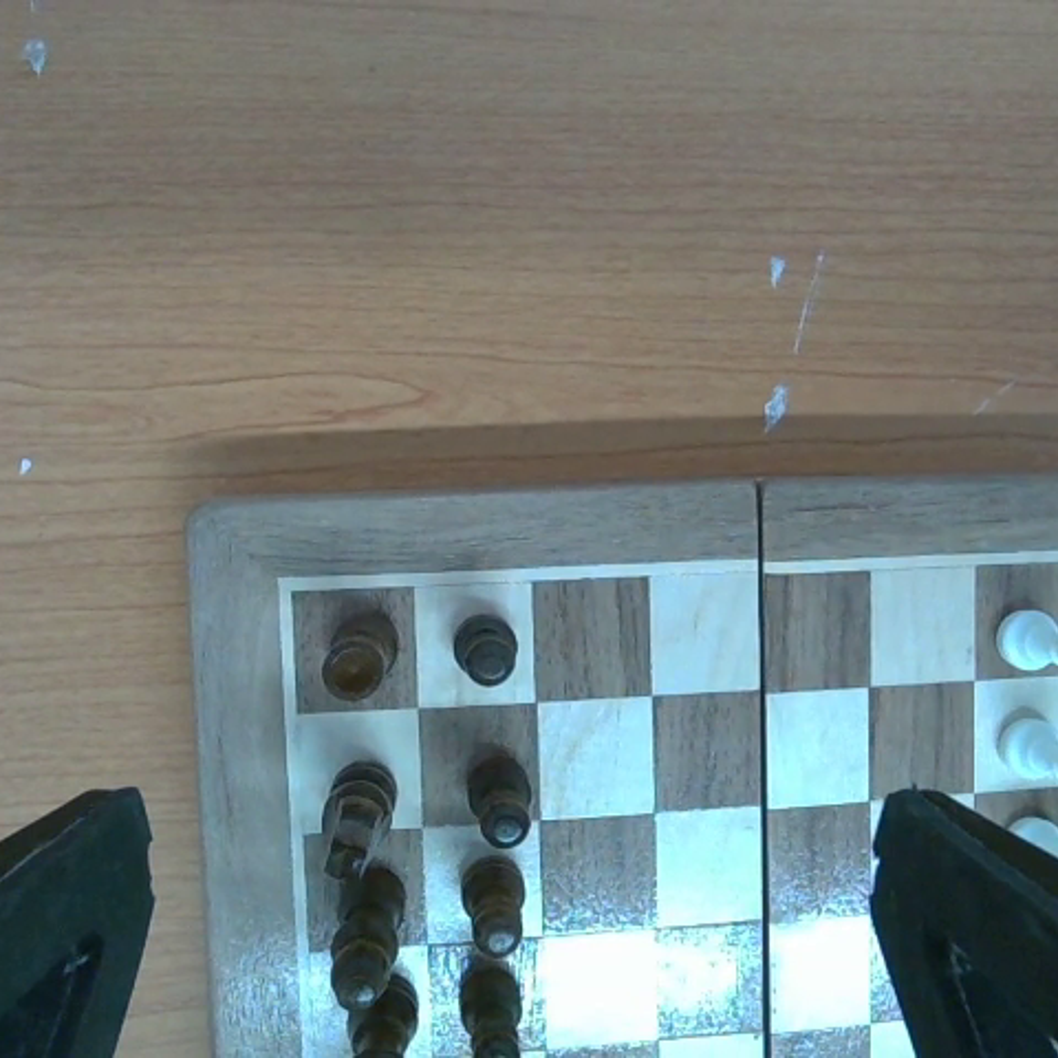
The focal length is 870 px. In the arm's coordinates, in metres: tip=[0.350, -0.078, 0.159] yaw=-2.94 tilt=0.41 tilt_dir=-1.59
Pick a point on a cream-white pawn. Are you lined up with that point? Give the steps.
Cream-white pawn: pixel (1032, 644)
Spot straight below the gripper: (473, 676)
Offset right in the image ≈ 0.145 m
Offset up in the image ≈ 0.002 m
Image right, in the arm's axes = (cos(yaw), sin(yaw)) = (cos(-2.94), sin(-2.94)) = (-0.980, -0.200)
Image up, in the arm's axes = (-sin(yaw), cos(yaw)) = (0.200, -0.980)
Move = offset right · image right + offset up · image up = 0.145 · (-0.980, -0.200) + 0.002 · (0.200, -0.980) = (-0.142, -0.031) m
Target = tip + move = (0.350, -0.078) + (-0.142, -0.031) = (0.208, -0.109) m
Length of the move = √((-0.142)² + (-0.031)²) = 0.145 m
Lined up (within 0.02 m)? 0.145 ≥ 0.02, so no
